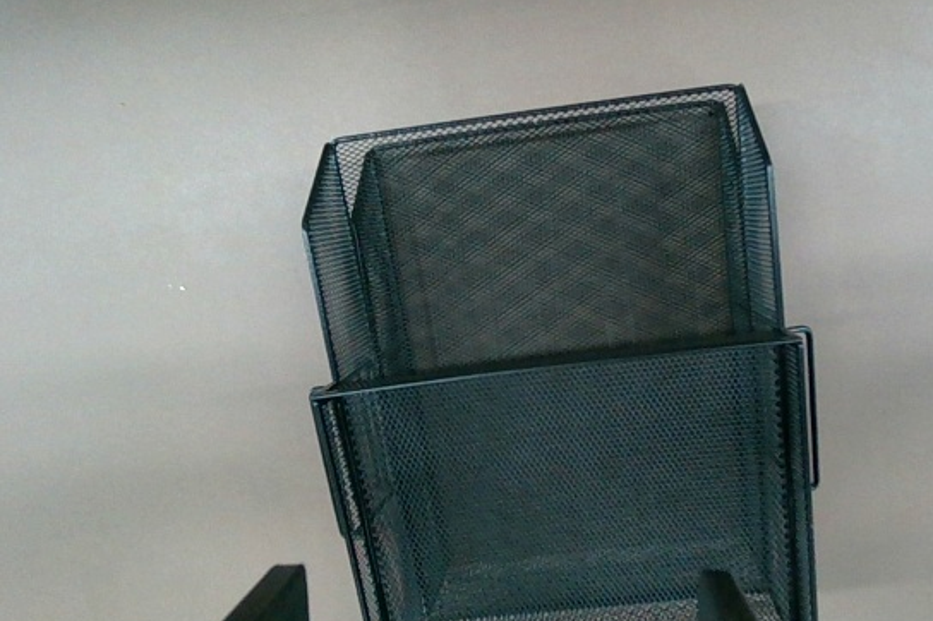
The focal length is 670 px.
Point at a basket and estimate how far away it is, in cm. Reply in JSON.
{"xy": [566, 445], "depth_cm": 48.2}
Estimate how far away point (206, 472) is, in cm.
51.4
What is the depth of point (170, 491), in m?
0.52
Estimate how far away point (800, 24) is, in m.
0.43
